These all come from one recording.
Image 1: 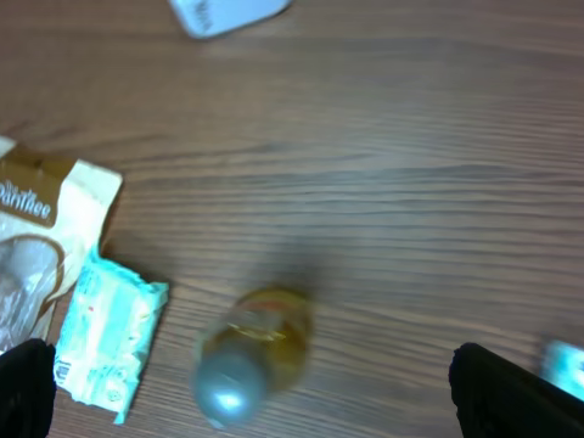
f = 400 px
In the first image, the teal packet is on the left.
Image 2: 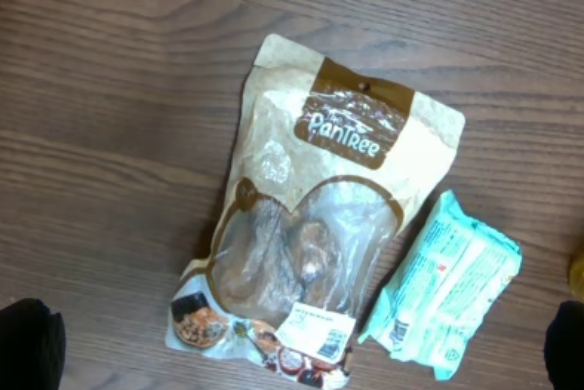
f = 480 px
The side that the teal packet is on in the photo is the right.
